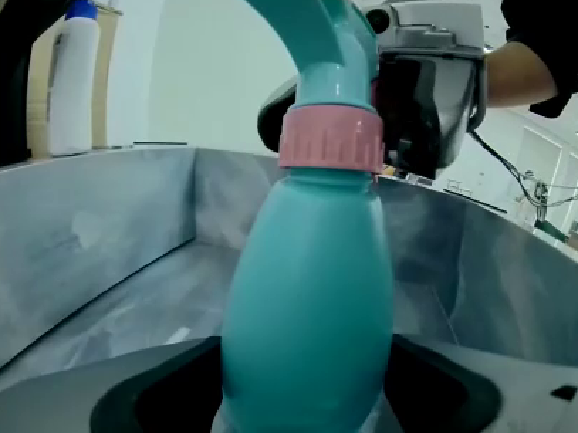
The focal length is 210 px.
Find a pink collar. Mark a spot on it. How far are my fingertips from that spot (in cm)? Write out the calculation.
Where the fingertips would meet: at (317, 330), depth ≈ 11.0 cm
Pink collar: at (331, 138), depth ≈ 5.8 cm
Ahead = object depth − fingertip depth = 5.8 − 11.0 = -5.2 cm
Right of the fingertips ≈ 0.0 cm
Down from the fingertips ≈ -8.0 cm
Total distance = √(ahead² + right² + down²) = √((-5.2)² + 0.0² + (-8.0)²) = 9.5 cm
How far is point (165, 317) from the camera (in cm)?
16.1
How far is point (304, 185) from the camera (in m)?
0.06
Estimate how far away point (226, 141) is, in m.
0.85
